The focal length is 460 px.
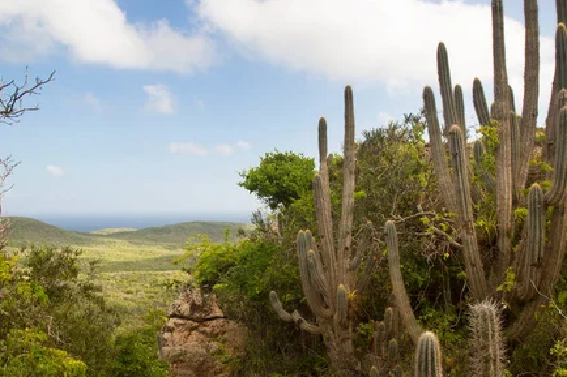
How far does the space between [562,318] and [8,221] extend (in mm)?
6314

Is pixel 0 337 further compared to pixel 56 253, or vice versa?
pixel 56 253

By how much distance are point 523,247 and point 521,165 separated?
5.39 feet

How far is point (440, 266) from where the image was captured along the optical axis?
8.47 m

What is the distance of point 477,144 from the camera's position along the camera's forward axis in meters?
7.90

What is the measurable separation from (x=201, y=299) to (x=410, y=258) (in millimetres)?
7069

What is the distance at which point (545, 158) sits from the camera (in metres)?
7.54

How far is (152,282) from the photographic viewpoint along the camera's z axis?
2506 cm

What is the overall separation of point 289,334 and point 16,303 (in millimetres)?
6328

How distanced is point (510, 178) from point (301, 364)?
5.89m

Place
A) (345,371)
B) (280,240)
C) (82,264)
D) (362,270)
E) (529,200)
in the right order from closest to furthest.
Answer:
(529,200) < (345,371) < (362,270) < (280,240) < (82,264)

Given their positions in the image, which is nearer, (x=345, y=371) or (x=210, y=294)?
(x=345, y=371)

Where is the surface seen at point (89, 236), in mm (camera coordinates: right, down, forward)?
(-26227, 6591, 61424)

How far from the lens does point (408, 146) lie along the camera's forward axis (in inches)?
366

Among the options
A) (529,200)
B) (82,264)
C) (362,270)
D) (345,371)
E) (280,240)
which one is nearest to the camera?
(529,200)

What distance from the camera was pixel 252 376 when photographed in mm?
9714

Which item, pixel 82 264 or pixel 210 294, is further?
pixel 82 264

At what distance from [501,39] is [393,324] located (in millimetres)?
4707

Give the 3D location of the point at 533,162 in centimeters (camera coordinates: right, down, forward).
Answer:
(442, -45, 807)

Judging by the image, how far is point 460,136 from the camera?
248 inches

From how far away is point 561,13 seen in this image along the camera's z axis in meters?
6.98

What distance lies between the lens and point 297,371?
9.60m

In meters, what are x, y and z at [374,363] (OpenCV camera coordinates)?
(1.46, 2.82, 7.20)
